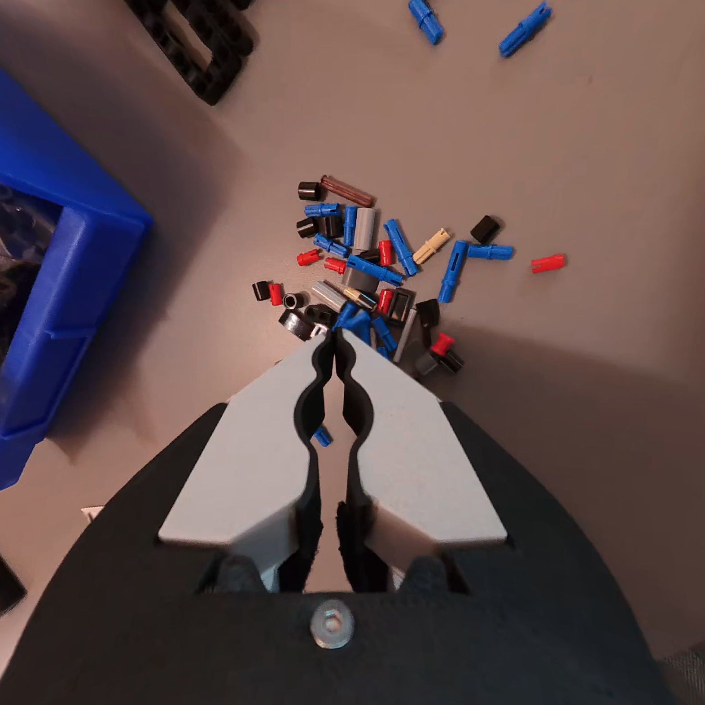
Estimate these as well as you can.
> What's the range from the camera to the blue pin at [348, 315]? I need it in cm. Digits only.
16.1
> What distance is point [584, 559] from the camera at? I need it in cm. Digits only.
6.1
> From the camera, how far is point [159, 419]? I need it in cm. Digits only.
21.1
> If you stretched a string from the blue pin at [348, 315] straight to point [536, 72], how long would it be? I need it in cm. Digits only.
10.7
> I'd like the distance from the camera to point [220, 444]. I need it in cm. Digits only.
8.0
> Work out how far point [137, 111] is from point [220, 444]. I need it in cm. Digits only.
19.0
